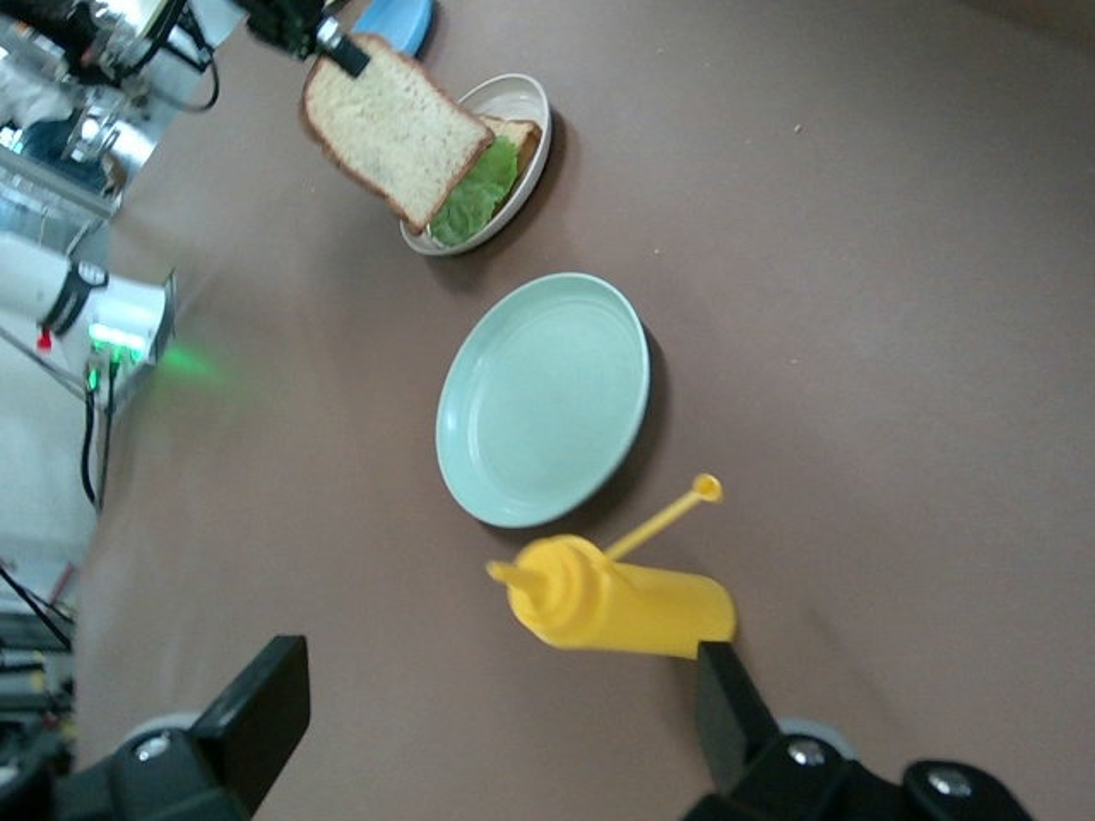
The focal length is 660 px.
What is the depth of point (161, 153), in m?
1.51
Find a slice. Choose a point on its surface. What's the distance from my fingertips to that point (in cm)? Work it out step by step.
Where the fingertips would meet: at (508, 654), depth ~ 16.4 cm
Slice: at (385, 124), depth ~ 58.9 cm
Ahead = object depth - fingertip depth = 58.9 - 16.4 = 42.5 cm
Right of the fingertips ~ -13.8 cm
Down from the fingertips ~ -31.9 cm
Distance = sqrt(ahead**2 + right**2 + down**2) = sqrt(42.5**2 + (-13.8)**2 + (-31.9)**2) = 54.9 cm
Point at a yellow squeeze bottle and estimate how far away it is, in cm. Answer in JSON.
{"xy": [575, 597], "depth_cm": 27.5}
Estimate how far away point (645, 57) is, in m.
0.58
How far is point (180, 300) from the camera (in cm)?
110.7
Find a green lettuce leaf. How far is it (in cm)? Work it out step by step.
Location: (476, 195)
Opposite edges: (445, 243), (513, 145)
Apparent size = sqrt((513 - 445)**2 + (243 - 145)**2) = 119 px
True size ~ 10.8 cm
Distance from the camera = focal length * true size / apparent size = 660 * 10.8 / 119 = 59.9 cm
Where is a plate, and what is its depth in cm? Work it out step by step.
Location: (544, 392)
Opposite edges: (483, 520), (603, 280)
Apparent size = sqrt((603 - 483)**2 + (520 - 280)**2) = 268 px
True size ~ 19.6 cm
Distance from the camera = focal length * true size / apparent size = 660 * 19.6 / 268 = 48.3 cm
